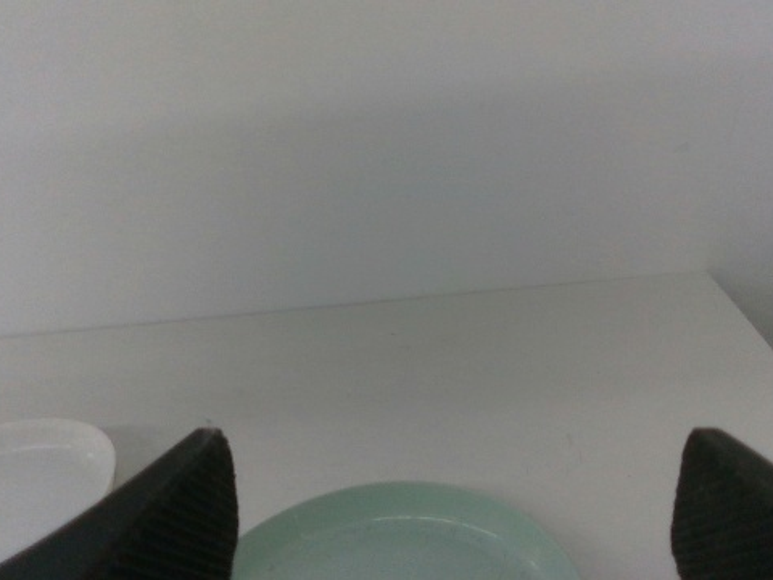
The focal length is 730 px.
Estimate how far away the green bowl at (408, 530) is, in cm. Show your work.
Actual size ~ 14.8 cm
Opposite edges: (250, 530), (541, 530)
Size in the image = 541 - 250 = 291 px
Depth = focal length * actual size / size in the image = 730 * 14.8 / 291 = 37.1 cm
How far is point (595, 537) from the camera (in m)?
0.367
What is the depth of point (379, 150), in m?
0.611
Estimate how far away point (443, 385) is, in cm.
52.2
